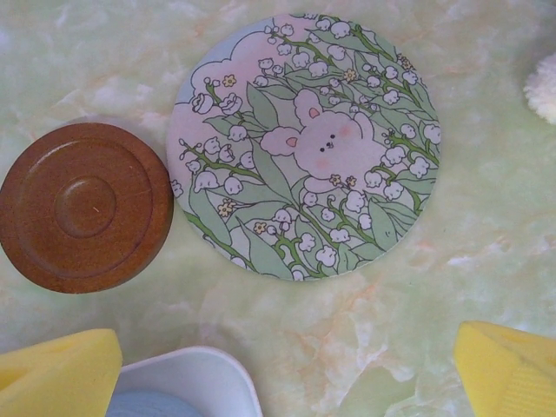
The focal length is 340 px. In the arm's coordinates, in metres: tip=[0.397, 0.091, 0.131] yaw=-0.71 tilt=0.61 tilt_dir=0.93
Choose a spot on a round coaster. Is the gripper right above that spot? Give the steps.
Round coaster: at (308, 143)
Going straight down, the gripper lands at: (295, 301)
Error right in the image ~ 0.012 m
Error up in the image ~ 0.100 m
Image right, in the arm's axes = (cos(yaw), sin(yaw)) = (cos(-0.71), sin(-0.71)) = (0.758, -0.652)
Image up, in the arm's axes = (-sin(yaw), cos(yaw)) = (0.652, 0.758)
Move = error right * image right + error up * image up = 0.012 * (0.758, -0.652) + 0.100 * (0.652, 0.758) = (0.074, 0.068) m
Target = tip + move = (0.397, 0.091) + (0.074, 0.068) = (0.471, 0.159) m
Length of the move = sqrt(0.074**2 + 0.068**2) = 0.100 m
Lined up (within 0.02 m)? 0.100 >= 0.02, so no
